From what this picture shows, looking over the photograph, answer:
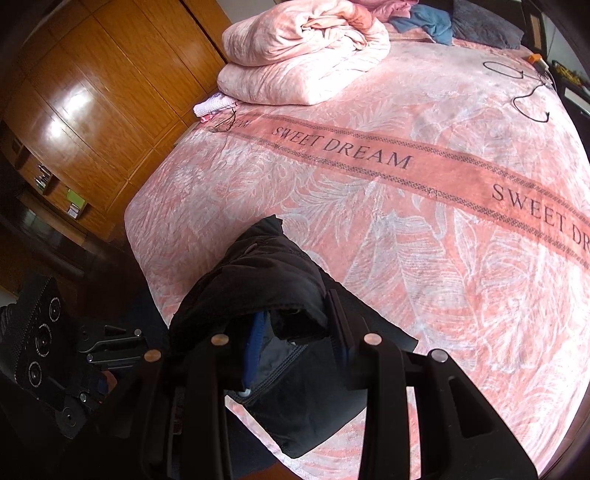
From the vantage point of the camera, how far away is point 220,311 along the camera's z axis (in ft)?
0.378

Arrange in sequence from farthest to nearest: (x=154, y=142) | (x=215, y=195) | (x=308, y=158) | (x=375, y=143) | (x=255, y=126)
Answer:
1. (x=154, y=142)
2. (x=255, y=126)
3. (x=215, y=195)
4. (x=308, y=158)
5. (x=375, y=143)

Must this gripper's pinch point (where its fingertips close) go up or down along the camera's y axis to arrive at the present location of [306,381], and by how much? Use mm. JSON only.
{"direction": "down", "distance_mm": 124}

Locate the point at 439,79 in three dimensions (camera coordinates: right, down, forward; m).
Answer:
(0.459, -0.518, 0.469)

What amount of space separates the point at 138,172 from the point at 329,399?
2.283m

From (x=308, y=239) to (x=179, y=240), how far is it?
38.1 centimetres

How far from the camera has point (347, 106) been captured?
553 millimetres

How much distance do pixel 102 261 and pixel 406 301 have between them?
10.010 feet

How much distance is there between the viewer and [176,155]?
93.3cm

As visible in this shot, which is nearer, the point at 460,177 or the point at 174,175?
the point at 460,177

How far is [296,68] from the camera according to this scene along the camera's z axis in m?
0.562

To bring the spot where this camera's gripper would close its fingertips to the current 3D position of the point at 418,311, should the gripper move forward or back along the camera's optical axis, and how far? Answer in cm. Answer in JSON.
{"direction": "forward", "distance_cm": 12.7}

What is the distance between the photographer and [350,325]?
101 mm

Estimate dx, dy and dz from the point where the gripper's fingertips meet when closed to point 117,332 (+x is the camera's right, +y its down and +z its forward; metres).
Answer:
(-0.186, 0.058, 0.035)

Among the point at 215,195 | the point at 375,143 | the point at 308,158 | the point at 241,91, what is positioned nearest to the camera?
the point at 375,143

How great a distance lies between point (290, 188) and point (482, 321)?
425 mm

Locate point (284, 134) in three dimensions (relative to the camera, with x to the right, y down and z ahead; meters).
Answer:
(-0.032, -0.298, 0.583)

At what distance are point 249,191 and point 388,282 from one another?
376mm

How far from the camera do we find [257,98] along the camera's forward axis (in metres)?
0.726

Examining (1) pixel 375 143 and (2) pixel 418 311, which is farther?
(1) pixel 375 143

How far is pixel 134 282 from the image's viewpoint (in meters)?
1.501

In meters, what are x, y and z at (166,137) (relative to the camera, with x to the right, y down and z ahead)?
(-1.250, -1.002, 1.753)

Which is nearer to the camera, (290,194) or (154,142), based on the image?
(290,194)

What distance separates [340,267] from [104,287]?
2.631 m

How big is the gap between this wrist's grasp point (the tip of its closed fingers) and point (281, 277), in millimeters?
18

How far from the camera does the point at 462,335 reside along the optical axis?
0.699ft

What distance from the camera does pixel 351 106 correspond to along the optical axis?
54.7 cm
